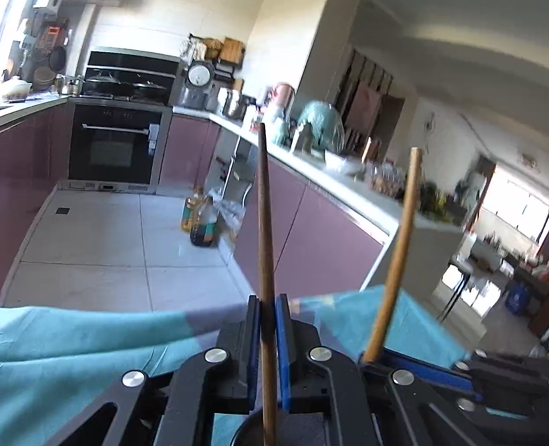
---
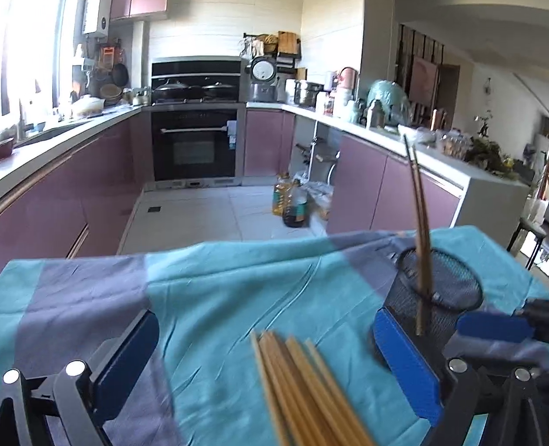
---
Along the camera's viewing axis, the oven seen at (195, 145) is 227.3 cm out.
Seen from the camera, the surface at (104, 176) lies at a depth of 120.6 cm.
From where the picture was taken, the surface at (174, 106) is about 204.5 cm away.
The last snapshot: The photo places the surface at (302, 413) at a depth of 17.0 cm.
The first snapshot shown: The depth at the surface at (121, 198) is 201.9 cm.
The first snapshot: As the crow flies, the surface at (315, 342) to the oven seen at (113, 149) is 233.4 cm.
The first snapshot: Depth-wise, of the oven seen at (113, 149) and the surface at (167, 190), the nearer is the oven seen at (113, 149).
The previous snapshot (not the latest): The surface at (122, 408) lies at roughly 5.0 cm from the camera.
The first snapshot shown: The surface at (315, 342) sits 9.0 cm from the camera.
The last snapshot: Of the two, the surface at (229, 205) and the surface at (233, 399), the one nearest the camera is the surface at (233, 399).
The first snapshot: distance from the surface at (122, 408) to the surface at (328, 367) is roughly 6.1 cm
